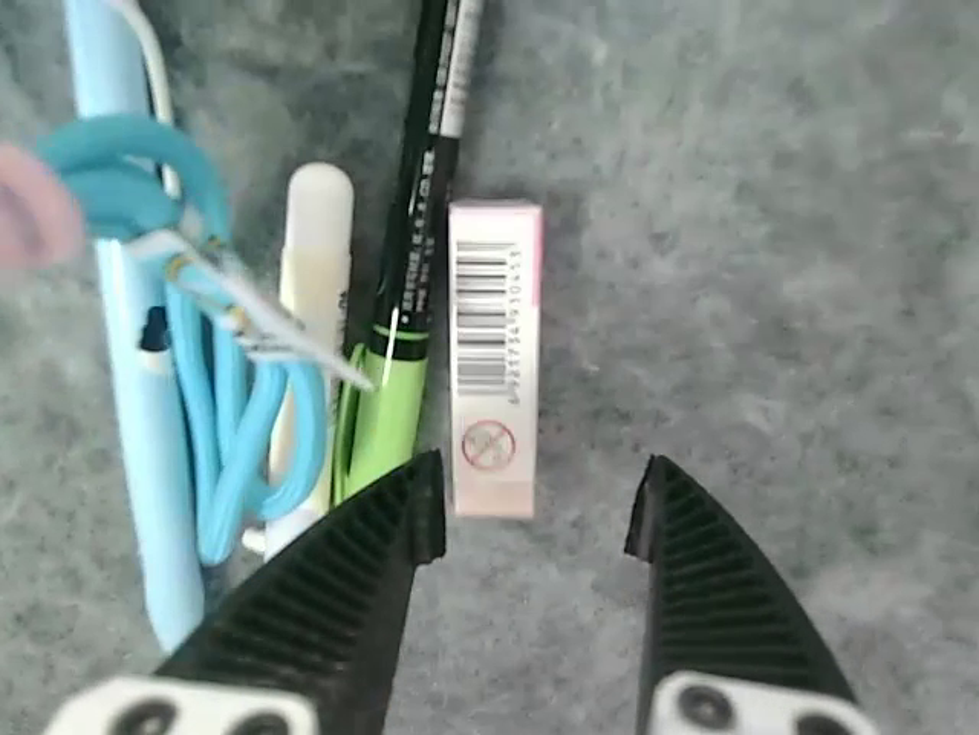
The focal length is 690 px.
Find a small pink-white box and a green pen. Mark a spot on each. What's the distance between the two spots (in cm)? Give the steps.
Small pink-white box: pixel (493, 360), depth ≈ 12.6 cm
Green pen: pixel (401, 307), depth ≈ 12.5 cm
Difference across the image ≈ 1.9 cm
Depth difference = 12.6 - 12.5 = 0.1 cm
Distance = √(difference across the image² + depth difference²) = √(1.9² + 0.1²) = 1.9 cm
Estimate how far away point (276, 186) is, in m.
0.13
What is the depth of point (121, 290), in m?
0.12
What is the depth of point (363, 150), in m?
0.13
